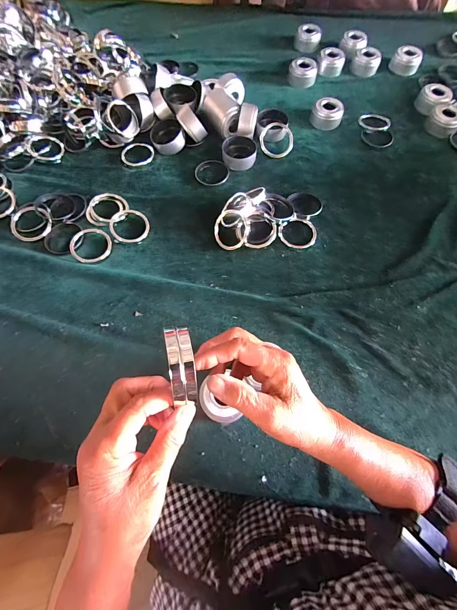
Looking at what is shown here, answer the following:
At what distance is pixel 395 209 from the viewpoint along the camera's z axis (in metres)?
0.535

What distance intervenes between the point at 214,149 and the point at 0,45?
505 mm

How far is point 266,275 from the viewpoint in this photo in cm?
48.0

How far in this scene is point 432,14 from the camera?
78.0 cm

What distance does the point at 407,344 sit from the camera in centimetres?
43.3

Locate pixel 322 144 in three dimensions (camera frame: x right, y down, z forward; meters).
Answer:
(0.202, -0.346, 0.606)

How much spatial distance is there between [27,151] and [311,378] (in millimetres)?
702

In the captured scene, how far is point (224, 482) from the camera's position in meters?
0.360

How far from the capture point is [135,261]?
0.494m

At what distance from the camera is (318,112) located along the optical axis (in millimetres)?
613

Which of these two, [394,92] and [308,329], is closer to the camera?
[308,329]

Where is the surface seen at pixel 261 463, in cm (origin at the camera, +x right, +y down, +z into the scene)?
(4.3, 20.7, 36.7)

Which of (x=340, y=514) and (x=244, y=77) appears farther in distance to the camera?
(x=244, y=77)

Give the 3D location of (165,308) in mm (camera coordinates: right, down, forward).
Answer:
(-101, 6, 456)

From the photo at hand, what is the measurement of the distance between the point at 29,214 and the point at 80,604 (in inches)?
21.76

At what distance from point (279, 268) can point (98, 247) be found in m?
0.322

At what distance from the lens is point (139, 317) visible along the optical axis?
451 mm

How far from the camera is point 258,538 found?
13.97 inches

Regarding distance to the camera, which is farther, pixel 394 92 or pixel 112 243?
pixel 394 92

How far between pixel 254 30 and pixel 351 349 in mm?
882

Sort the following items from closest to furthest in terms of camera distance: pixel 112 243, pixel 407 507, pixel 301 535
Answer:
pixel 407 507
pixel 301 535
pixel 112 243

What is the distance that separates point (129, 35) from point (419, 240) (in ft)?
2.950

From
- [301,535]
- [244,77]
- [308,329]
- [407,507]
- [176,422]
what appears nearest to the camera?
[176,422]
